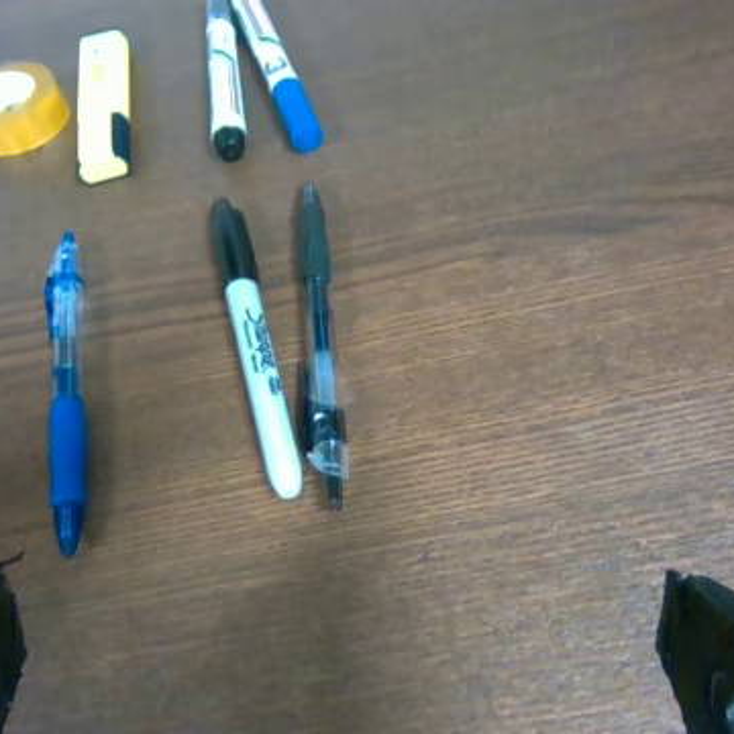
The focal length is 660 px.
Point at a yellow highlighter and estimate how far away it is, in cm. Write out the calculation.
Pixel: (105, 49)
Edges: (78, 107), (129, 107)
Size in the image = 129 - 78 = 51 px
Actual size ≈ 2.6 cm
Depth = focal length * actual size / size in the image = 660 * 2.6 / 51 = 33.6 cm
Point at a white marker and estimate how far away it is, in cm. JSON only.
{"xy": [233, 243], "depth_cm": 26.2}
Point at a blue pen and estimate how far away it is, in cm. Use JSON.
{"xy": [64, 286], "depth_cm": 26.4}
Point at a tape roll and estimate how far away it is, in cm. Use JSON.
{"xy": [11, 111], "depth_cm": 32.2}
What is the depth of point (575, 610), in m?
0.18
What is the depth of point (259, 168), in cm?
30.0
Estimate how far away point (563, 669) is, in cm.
17.2
